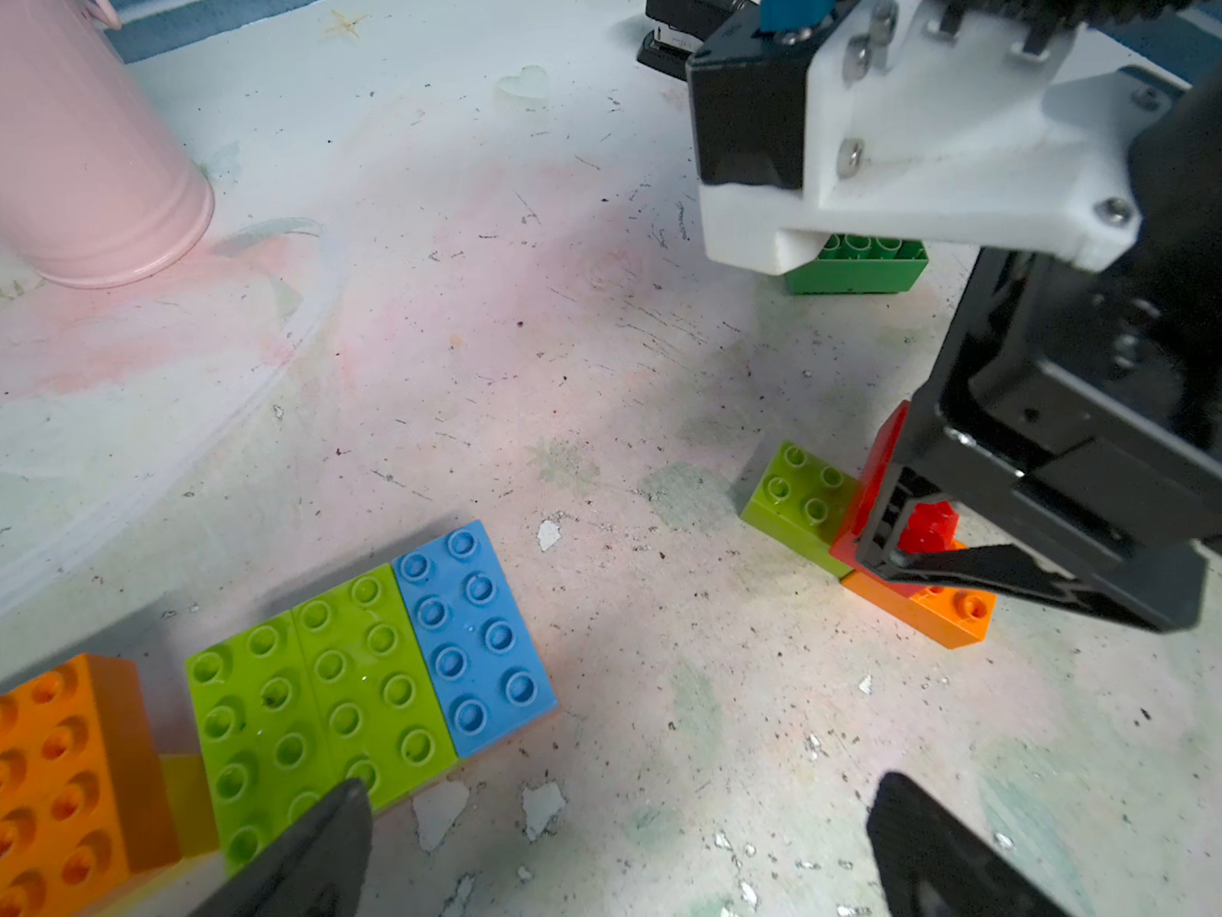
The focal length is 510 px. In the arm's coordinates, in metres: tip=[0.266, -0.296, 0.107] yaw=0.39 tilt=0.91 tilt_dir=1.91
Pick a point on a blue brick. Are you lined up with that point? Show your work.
Blue brick: at (493, 685)
Going straight down, the gripper lands at: (604, 766)
Error right in the picture ~ -0.035 m
Error up in the picture ~ 0.022 m
Picture right, in the arm's axes = (cos(yaw), sin(yaw)) = (cos(0.39), sin(0.39)) = (0.925, 0.380)
Picture up, in the arm's axes = (-sin(yaw), cos(yaw)) = (-0.380, 0.925)
Move = error right * picture right + error up * picture up = -0.035 * (0.925, 0.380) + 0.022 * (-0.380, 0.925) = (-0.041, 0.007) m
Target = tip + move = (0.266, -0.296) + (-0.041, 0.007) = (0.225, -0.289) m
Distance to move = sqrt((-0.041)**2 + 0.007**2) = 0.042 m
Lined up (within 0.02 m)? 0.042 >= 0.02, so no
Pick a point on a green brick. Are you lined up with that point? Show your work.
Green brick: at (803, 494)
Going straight down, the gripper lands at: (604, 766)
Error right in the picture ~ 0.077 m
Error up in the picture ~ 0.090 m
Picture right, in the arm's axes = (cos(yaw), sin(yaw)) = (cos(0.39), sin(0.39)) = (0.925, 0.380)
Picture up, in the arm's axes = (-sin(yaw), cos(yaw)) = (-0.380, 0.925)
Move = error right * picture right + error up * picture up = 0.077 * (0.925, 0.380) + 0.090 * (-0.380, 0.925) = (0.037, 0.113) m
Target = tip + move = (0.266, -0.296) + (0.037, 0.113) = (0.303, -0.183) m
Distance to move = sqrt(0.037**2 + 0.113**2) = 0.119 m
Lined up (within 0.02 m)? 0.119 >= 0.02, so no
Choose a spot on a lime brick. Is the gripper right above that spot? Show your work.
Lime brick: at (268, 766)
Going straight down, the gripper lands at: (604, 766)
Error right in the picture ~ -0.097 m
Error up in the picture ~ 0.002 m
Picture right, in the arm's axes = (cos(yaw), sin(yaw)) = (cos(0.39), sin(0.39)) = (0.925, 0.380)
Picture up, in the arm's axes = (-sin(yaw), cos(yaw)) = (-0.380, 0.925)
Move = error right * picture right + error up * picture up = -0.097 * (0.925, 0.380) + 0.002 * (-0.380, 0.925) = (-0.090, -0.035) m
Target = tip + move = (0.266, -0.296) + (-0.090, -0.035) = (0.176, -0.331) m
Distance to move = sqrt((-0.090)**2 + (-0.035)**2) = 0.097 m
Lined up (within 0.02 m)? 0.097 >= 0.02, so no
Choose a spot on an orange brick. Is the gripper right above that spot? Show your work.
Orange brick: at (69, 794)
Going straight down, the gripper lands at: (604, 766)
Error right in the picture ~ -0.148 m
Error up in the picture ~ -0.005 m
Picture right, in the arm's axes = (cos(yaw), sin(yaw)) = (cos(0.39), sin(0.39)) = (0.925, 0.380)
Picture up, in the arm's axes = (-sin(yaw), cos(yaw)) = (-0.380, 0.925)
Move = error right * picture right + error up * picture up = -0.148 * (0.925, 0.380) + (-0.005) * (-0.380, 0.925) = (-0.135, -0.061) m
Target = tip + move = (0.266, -0.296) + (-0.135, -0.061) = (0.131, -0.357) m
Distance to move = sqrt((-0.135)**2 + (-0.061)**2) = 0.148 m
Lined up (within 0.02 m)? 0.148 >= 0.02, so no
